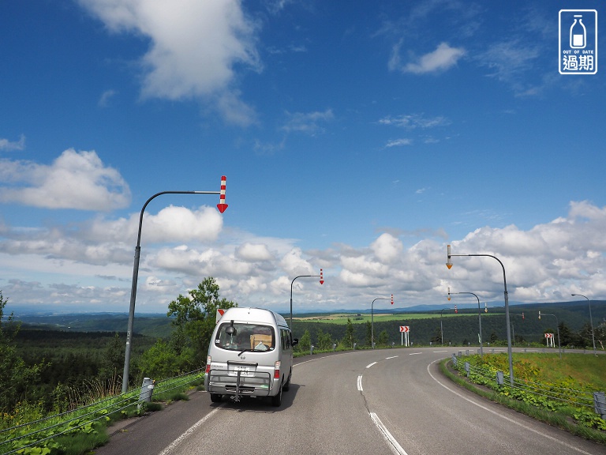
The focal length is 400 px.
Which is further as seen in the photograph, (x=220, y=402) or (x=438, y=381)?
(x=438, y=381)

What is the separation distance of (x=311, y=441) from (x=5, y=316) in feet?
110

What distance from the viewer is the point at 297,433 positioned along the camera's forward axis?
7938 mm

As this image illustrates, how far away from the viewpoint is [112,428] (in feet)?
26.0

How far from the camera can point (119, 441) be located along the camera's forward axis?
7.05 m

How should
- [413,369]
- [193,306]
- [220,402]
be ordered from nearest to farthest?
[220,402] < [413,369] < [193,306]

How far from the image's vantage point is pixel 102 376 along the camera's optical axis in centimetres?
7350

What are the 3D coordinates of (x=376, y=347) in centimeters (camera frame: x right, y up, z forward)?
(1047, -1697, 5688)

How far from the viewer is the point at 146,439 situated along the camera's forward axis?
7.18 m

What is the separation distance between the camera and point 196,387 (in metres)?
14.1

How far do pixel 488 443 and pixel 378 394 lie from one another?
6768 millimetres

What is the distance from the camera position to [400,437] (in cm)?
795

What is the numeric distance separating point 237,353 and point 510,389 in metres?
11.8

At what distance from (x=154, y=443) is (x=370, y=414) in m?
5.58

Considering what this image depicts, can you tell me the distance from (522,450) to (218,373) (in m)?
6.62

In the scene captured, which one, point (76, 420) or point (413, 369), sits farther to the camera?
point (413, 369)

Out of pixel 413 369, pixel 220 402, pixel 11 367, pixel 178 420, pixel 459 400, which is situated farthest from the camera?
pixel 11 367

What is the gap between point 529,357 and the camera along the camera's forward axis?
52438 mm

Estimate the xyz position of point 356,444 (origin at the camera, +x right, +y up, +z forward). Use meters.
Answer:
(0.97, -3.94, 7.30)

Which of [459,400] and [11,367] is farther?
[11,367]

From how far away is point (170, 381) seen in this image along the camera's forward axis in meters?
14.9

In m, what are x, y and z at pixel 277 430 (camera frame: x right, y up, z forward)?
(-0.52, -4.10, 8.12)

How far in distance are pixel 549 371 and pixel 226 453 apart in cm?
5392
